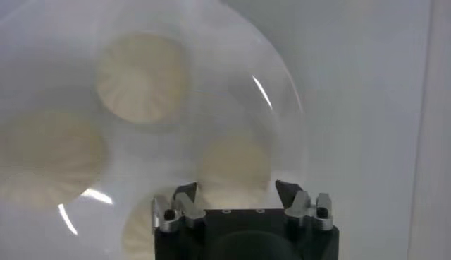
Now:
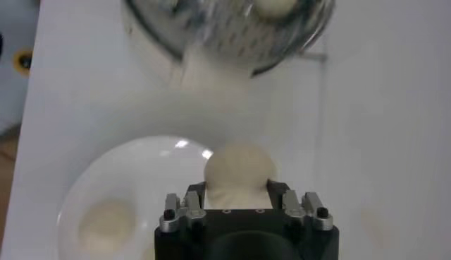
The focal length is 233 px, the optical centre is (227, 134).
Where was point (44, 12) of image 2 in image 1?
out of view
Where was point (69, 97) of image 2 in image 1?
out of view
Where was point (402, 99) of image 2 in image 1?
out of view
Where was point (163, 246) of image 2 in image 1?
on the gripper
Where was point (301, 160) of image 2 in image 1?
[404, 58]
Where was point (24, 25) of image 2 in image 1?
out of view
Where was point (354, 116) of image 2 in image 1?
out of view
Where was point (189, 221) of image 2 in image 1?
on the gripper
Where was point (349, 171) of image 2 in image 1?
out of view
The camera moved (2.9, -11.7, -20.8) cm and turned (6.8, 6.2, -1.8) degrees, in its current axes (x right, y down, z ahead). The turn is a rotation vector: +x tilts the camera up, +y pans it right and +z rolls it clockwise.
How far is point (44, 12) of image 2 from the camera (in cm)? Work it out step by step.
Same point in image 1: out of view, so can't triangulate
Estimated depth ≈ 37.5 cm
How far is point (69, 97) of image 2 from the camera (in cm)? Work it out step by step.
Same point in image 1: out of view, so can't triangulate
Estimated depth ≈ 38.2 cm
